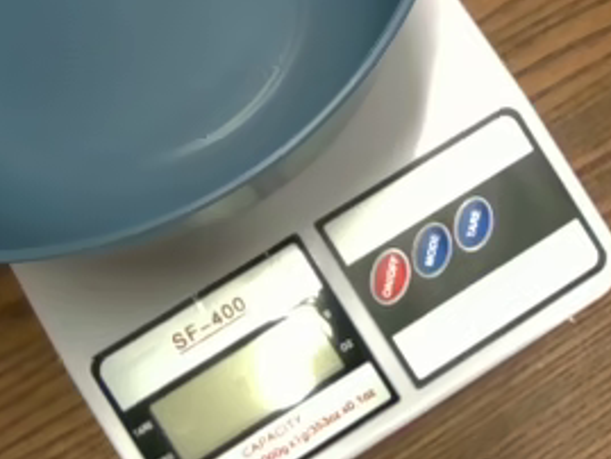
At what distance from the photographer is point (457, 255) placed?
21.0cm

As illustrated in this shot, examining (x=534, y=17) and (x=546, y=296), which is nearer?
(x=546, y=296)

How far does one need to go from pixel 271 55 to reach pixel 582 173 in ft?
0.340

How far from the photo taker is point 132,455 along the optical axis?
8.31 inches

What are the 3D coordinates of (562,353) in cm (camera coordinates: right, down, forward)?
(7.9, 3.8, 21.7)

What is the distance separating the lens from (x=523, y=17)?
0.794ft

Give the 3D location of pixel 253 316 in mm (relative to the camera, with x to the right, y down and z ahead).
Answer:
(-14, 25, 213)

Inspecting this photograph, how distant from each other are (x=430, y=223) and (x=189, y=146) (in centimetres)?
6.9

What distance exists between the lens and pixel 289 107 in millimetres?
198

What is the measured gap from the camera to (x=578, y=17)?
9.44 inches

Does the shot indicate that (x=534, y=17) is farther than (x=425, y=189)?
Yes

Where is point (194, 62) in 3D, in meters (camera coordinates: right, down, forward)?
(-0.029, -0.045, 0.212)

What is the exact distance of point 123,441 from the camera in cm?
21.2

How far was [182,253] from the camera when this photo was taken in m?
0.217

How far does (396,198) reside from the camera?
21.3 cm

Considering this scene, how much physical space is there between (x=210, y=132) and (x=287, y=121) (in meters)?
0.024

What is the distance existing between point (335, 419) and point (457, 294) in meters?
0.050

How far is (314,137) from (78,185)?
9.0 cm

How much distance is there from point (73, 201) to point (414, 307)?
0.094m

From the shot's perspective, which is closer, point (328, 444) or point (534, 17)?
point (328, 444)

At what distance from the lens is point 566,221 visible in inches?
8.20
